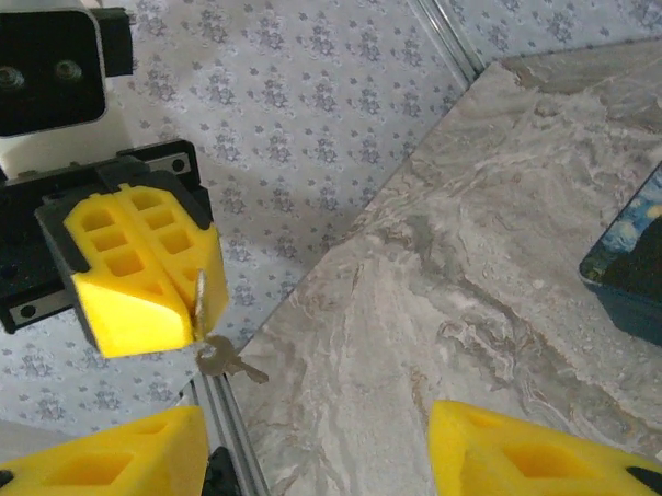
<question>The key at (217, 359) or the blue box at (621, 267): which one is nearer the fingertips?</question>
<answer>the key</answer>
